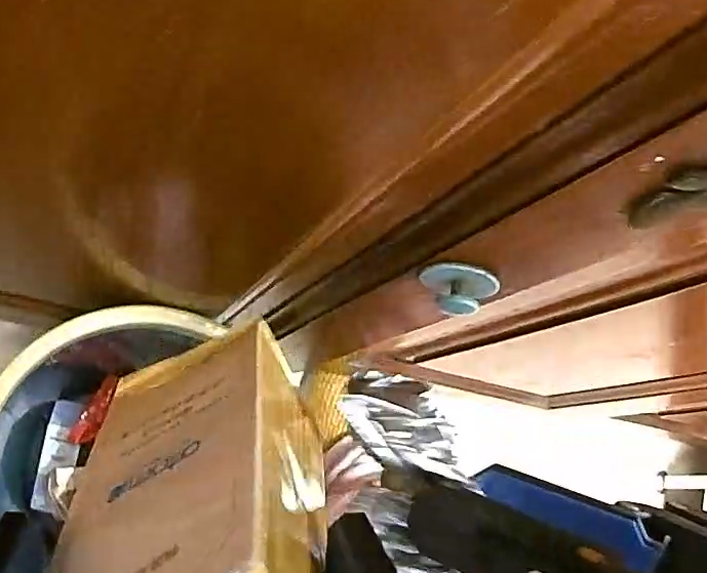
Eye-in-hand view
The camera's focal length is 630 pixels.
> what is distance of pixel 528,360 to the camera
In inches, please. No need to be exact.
About 20 in
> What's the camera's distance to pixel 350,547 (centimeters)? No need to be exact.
About 10 cm
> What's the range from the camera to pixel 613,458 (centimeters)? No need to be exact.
About 87 cm
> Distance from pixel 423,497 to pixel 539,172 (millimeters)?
About 110 mm
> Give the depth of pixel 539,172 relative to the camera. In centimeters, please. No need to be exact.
About 20 cm
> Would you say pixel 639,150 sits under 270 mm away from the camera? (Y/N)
Y
